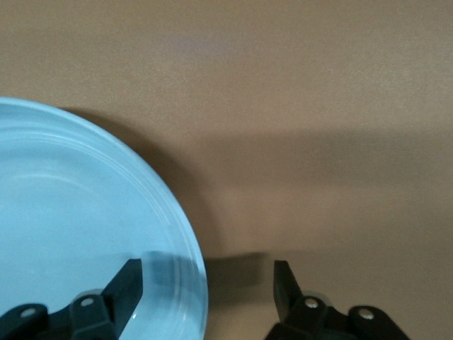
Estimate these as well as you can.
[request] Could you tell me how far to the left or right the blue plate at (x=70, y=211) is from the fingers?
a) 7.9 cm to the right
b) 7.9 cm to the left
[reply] b
